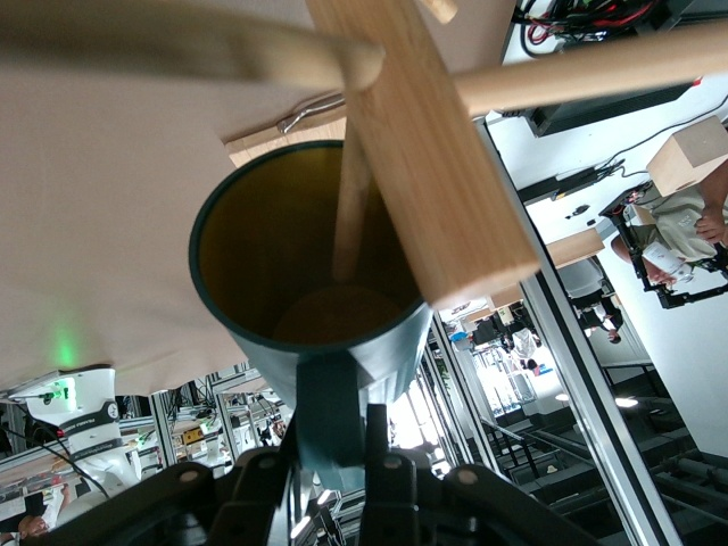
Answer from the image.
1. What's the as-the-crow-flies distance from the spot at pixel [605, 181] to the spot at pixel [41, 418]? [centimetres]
155.5
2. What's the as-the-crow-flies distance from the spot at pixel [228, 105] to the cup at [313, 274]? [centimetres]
29.6
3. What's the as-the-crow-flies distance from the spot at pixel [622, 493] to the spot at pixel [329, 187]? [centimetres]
52.6
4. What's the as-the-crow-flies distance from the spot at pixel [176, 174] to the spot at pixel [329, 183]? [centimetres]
39.4
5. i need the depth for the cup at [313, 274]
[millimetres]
204
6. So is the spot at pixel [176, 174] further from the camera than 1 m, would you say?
no
